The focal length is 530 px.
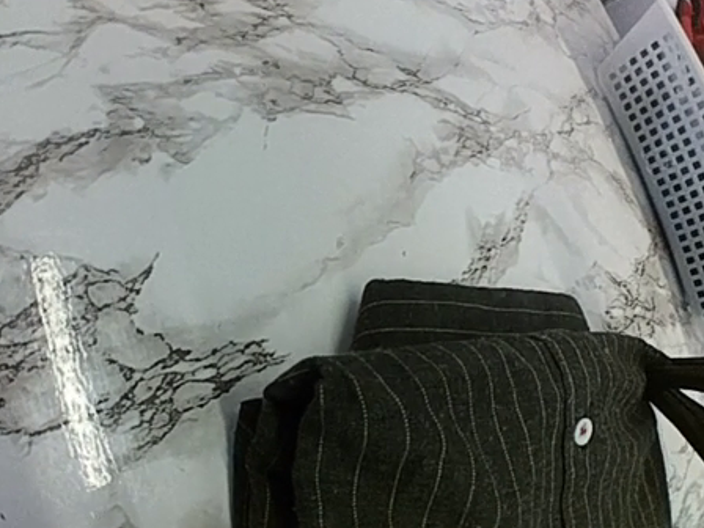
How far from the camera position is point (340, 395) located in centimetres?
15.5

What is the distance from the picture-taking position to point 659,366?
26.1cm

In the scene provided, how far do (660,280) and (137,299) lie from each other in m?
0.405

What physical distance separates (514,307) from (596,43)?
0.399 meters

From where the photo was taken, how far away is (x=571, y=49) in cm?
43.8

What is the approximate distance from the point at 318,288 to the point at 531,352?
89mm

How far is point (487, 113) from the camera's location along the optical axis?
1.030 feet

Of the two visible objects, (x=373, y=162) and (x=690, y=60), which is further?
(x=690, y=60)

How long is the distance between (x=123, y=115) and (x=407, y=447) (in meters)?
0.155

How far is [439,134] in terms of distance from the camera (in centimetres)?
27.9

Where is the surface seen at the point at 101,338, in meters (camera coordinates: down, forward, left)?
(0.023, 0.155, 0.080)

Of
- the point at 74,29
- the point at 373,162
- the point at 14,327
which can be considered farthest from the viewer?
the point at 373,162

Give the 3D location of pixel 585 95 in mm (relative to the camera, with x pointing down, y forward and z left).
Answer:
(-149, 419, -204)

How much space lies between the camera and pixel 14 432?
5.13 inches

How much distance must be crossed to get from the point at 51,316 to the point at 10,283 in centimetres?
1.7

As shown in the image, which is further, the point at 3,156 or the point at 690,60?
the point at 690,60

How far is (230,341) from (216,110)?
0.094m

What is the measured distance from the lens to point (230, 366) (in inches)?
6.95

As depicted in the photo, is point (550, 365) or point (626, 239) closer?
point (550, 365)

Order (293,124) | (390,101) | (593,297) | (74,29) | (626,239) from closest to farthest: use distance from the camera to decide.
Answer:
(74,29)
(293,124)
(390,101)
(593,297)
(626,239)

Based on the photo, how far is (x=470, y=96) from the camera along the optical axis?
30.9 centimetres

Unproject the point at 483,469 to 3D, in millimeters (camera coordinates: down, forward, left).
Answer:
(72, 174, -47)

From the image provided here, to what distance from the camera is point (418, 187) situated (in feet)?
0.841
